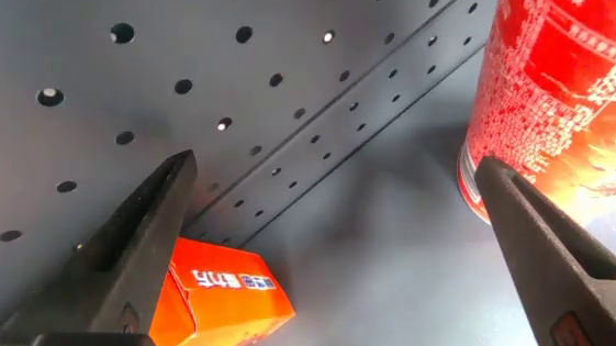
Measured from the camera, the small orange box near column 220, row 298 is 127 millimeters away.
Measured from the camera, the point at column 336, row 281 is 188 millimeters away.
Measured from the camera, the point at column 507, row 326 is 162 millimeters away.
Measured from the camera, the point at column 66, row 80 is 93 millimeters away.
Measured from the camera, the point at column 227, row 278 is 145 millimeters away.
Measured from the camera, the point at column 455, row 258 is 178 millimeters away.
